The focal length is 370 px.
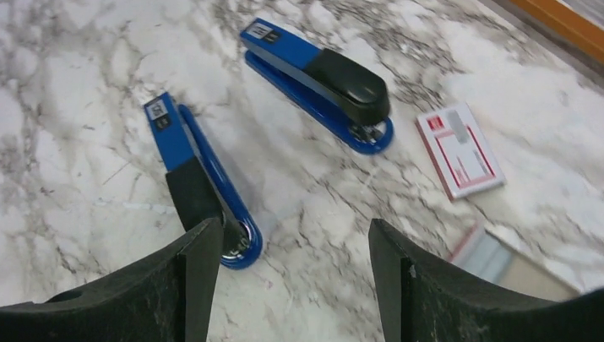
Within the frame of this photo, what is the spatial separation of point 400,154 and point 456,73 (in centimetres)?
8.6

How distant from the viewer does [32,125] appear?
35.4 cm

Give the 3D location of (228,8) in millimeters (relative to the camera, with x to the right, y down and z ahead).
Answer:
(-72, -159, 363)

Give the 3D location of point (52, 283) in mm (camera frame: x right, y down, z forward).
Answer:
(-198, 89, 291)

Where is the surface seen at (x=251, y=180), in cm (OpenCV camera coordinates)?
(-4.0, 0.7, 29.3)

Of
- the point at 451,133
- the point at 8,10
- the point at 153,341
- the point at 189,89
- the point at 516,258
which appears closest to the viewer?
the point at 153,341

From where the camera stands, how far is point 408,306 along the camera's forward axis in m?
0.091

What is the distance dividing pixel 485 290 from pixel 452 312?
0.016 metres

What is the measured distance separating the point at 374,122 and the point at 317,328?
0.145m

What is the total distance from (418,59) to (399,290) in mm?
252

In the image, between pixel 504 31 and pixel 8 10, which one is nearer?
pixel 504 31

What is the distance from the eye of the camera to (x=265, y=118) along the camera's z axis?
31.1 centimetres

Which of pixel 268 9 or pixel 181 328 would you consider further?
pixel 268 9

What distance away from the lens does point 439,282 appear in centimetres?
8.0

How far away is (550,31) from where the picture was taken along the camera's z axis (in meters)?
0.295

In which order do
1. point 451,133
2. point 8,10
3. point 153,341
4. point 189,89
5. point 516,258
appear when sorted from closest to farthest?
point 153,341
point 516,258
point 451,133
point 189,89
point 8,10

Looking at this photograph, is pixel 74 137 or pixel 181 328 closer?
pixel 181 328

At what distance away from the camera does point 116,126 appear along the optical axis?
33.6 centimetres

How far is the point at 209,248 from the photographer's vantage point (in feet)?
0.419

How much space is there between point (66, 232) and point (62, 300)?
10.99 inches

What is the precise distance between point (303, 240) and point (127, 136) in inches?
7.37

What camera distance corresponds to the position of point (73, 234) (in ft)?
0.996

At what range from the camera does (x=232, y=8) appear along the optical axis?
0.362 metres
